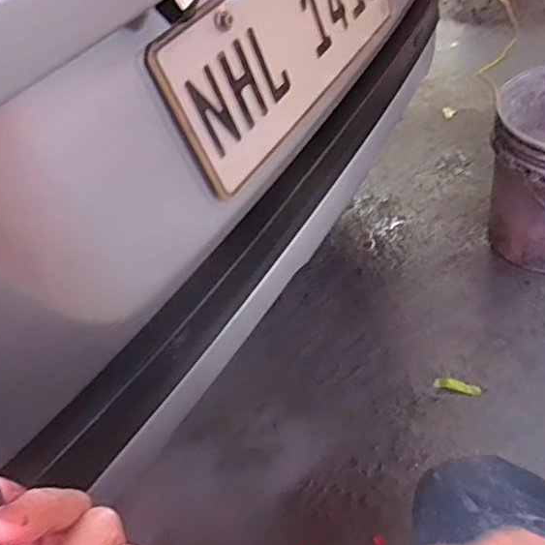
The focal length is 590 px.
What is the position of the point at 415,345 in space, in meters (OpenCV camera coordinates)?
(0.282, 0.143, 1.117)

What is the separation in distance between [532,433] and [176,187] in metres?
0.756

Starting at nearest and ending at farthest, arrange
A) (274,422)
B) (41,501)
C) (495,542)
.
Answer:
(41,501), (495,542), (274,422)

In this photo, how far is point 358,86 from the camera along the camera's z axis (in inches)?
28.64

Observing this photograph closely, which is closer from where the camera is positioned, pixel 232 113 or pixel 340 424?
pixel 232 113

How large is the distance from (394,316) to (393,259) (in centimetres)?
15.2

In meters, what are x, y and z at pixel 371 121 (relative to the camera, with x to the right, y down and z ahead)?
(0.132, -0.198, 0.775)

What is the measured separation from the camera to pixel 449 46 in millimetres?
1762

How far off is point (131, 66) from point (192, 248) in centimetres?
15.5

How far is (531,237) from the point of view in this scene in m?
1.122

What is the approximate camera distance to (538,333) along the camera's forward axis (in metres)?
1.076

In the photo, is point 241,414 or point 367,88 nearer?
point 367,88

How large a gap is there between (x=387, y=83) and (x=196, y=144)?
0.397 metres

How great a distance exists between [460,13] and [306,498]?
63.00 inches

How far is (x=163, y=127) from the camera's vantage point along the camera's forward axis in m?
0.496

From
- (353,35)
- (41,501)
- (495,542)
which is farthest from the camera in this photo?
(353,35)

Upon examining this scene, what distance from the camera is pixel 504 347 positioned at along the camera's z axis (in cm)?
106.8

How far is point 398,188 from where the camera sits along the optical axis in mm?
1426

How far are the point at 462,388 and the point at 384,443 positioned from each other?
7.16 inches

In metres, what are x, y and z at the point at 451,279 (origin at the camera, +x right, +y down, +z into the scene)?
(0.380, 0.014, 1.205)

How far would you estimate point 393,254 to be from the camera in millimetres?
1280

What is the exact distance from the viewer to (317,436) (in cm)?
99.3

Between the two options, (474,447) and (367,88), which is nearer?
(367,88)
